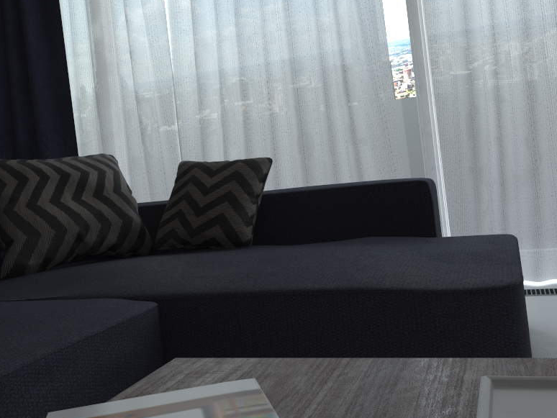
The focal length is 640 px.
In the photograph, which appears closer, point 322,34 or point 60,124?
point 322,34

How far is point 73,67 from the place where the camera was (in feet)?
11.3

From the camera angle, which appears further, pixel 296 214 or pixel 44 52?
pixel 44 52

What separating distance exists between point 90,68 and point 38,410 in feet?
8.57

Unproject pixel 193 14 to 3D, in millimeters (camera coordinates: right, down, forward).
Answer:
(-424, -969, 3090)

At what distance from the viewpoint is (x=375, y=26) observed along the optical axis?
2.86 meters

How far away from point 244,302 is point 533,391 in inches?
39.2

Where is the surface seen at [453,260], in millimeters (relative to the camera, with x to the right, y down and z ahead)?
(459, 134, 1690)

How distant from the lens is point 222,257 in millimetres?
1925

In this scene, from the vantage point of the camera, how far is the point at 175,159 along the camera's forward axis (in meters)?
3.26

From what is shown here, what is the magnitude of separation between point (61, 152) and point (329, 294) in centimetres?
239

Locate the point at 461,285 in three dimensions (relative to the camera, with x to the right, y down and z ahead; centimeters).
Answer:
(40, 17, 141)

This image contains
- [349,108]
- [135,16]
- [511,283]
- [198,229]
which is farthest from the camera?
[135,16]

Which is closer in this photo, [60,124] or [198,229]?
[198,229]

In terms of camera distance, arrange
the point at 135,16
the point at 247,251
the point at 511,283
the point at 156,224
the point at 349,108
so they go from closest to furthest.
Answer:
the point at 511,283 → the point at 247,251 → the point at 156,224 → the point at 349,108 → the point at 135,16

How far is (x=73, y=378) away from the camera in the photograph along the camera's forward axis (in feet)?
4.12

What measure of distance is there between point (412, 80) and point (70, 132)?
5.98ft

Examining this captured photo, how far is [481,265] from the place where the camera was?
1605 mm

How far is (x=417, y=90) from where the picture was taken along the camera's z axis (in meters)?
2.90

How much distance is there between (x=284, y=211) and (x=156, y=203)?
22.3 inches

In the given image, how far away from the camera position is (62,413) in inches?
26.2

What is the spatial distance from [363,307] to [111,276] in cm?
79

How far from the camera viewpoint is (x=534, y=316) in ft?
7.20
